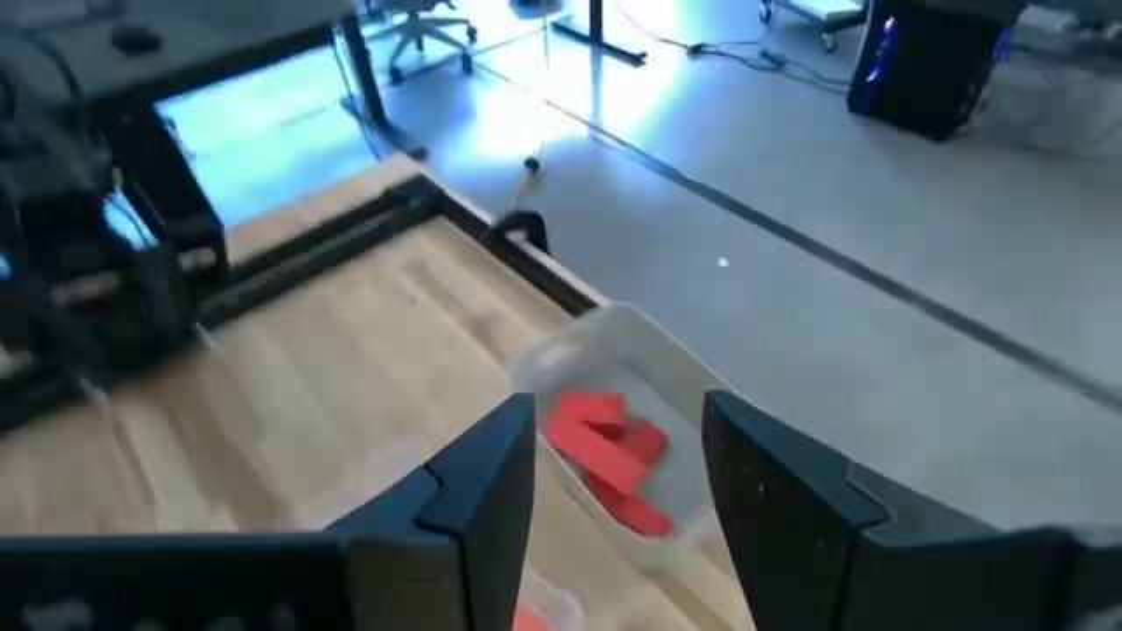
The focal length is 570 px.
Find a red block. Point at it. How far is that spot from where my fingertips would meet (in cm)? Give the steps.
Where the fingertips would meet: pixel (626, 414), depth ≈ 10.9 cm
Red block: pixel (582, 446), depth ≈ 46.8 cm
Forward = object depth - fingertip depth = 46.8 - 10.9 = 35.9 cm
Right of the fingertips ≈ -0.1 cm
Down from the fingertips ≈ 8.7 cm
Distance = √(forward² + right² + down²) = √(35.9² + (-0.1)² + 8.7²) = 36.9 cm
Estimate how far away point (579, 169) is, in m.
2.38
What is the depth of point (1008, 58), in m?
2.73
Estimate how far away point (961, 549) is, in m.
0.04
